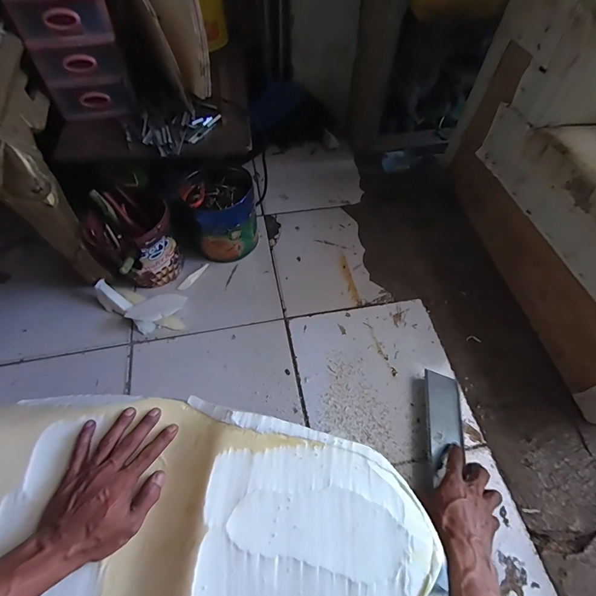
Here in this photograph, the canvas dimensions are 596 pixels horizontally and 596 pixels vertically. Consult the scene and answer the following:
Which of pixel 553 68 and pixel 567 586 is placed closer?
pixel 567 586

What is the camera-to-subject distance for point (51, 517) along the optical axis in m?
0.378

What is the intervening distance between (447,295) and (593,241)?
10.12 inches

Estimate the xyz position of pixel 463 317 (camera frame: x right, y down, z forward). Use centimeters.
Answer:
(34.9, 4.0, 71.0)

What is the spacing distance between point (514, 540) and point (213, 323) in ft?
1.990

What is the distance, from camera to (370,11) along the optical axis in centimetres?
78.6

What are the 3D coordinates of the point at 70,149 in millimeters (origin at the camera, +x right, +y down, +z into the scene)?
(-398, -260, 590)

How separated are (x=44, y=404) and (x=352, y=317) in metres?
0.533

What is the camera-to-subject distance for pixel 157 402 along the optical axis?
48.8 cm

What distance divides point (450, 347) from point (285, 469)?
1.400ft

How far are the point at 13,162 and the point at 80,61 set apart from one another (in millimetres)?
228

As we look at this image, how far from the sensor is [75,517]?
0.374 m

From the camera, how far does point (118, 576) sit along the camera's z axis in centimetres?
38.2

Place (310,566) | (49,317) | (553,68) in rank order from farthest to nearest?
1. (49,317)
2. (553,68)
3. (310,566)

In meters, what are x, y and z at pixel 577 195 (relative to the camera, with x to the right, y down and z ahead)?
(0.465, -0.170, 0.561)

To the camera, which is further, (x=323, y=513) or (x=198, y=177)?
(x=198, y=177)

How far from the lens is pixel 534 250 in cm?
66.6

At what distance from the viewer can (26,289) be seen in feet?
2.349

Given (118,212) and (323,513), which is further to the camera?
(118,212)

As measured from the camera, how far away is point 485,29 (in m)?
0.834

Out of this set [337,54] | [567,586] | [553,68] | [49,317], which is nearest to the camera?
[567,586]

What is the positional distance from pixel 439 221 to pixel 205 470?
28.96 inches

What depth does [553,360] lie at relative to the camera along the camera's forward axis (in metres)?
0.648
